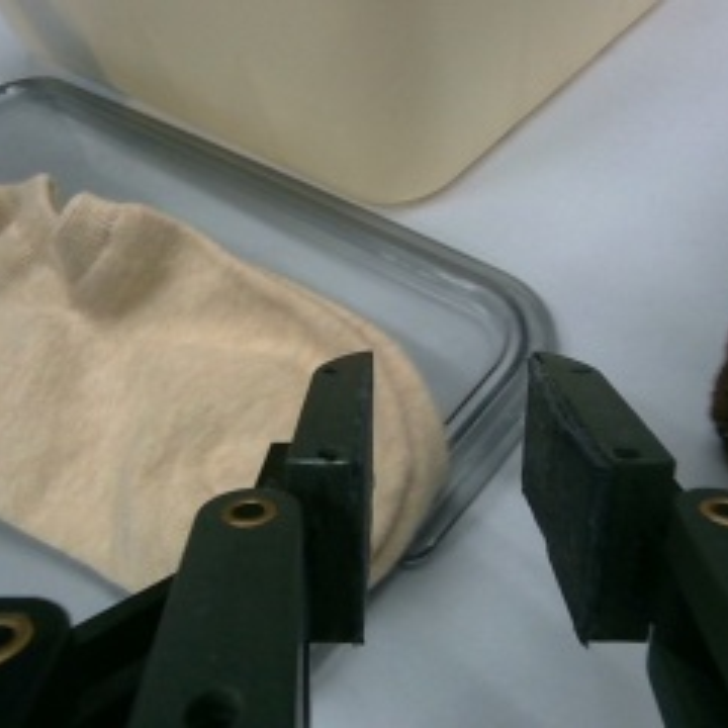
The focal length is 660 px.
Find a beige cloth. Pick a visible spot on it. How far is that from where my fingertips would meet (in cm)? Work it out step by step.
Where the fingertips would meet: pixel (447, 402), depth ≈ 11.2 cm
Beige cloth: pixel (86, 356), depth ≈ 16.3 cm
Forward = object depth - fingertip depth = 16.3 - 11.2 = 5.1 cm
Right of the fingertips ≈ -8.6 cm
Down from the fingertips ≈ -0.8 cm
Total distance = √(forward² + right² + down²) = √(5.1² + (-8.6)² + (-0.8)²) = 10.0 cm
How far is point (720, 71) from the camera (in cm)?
22.8
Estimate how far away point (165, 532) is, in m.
0.124
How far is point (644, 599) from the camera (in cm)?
7.0
